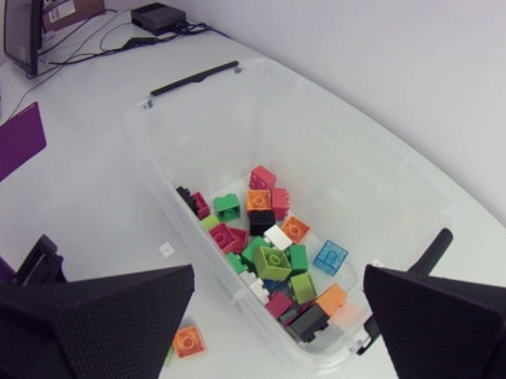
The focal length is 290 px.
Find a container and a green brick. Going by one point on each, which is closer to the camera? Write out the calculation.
Container: at (239, 121), depth ≈ 35.0 cm
Green brick: at (273, 265), depth ≈ 30.7 cm
Comparison: 30.7 < 35.0
Closer to the camera: green brick
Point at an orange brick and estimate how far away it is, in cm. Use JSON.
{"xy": [295, 227], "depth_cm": 36.3}
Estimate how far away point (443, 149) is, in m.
0.484
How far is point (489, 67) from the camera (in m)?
0.329
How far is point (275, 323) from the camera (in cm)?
14.7
